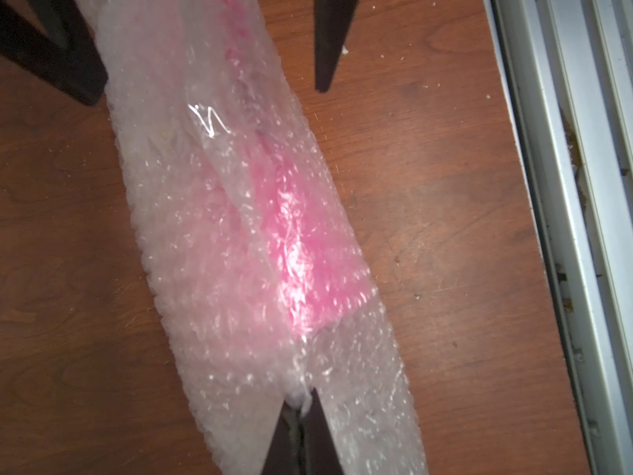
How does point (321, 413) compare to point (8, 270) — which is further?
point (8, 270)

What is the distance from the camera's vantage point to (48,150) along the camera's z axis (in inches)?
7.46

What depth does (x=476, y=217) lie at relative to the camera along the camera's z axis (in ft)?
0.619

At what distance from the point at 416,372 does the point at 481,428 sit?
0.177ft

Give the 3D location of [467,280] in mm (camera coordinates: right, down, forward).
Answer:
(102, 28, 185)

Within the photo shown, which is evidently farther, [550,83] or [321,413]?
[550,83]

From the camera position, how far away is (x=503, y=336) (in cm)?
18.3

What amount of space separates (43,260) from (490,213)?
31.9 centimetres

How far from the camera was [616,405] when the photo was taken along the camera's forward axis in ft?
0.597

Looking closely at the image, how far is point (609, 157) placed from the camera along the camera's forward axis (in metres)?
0.194

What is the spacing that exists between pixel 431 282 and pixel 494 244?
0.163ft

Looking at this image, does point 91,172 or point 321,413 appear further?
point 91,172

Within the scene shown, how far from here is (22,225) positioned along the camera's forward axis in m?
0.185

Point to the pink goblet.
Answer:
(300, 246)

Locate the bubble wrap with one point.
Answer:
(193, 254)

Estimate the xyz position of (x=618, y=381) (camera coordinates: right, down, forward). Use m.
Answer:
(0.202, 0.090, 0.185)

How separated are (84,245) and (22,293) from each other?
5.5 centimetres

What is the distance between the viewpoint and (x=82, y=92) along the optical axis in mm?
84

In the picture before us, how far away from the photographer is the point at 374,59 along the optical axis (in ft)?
0.644
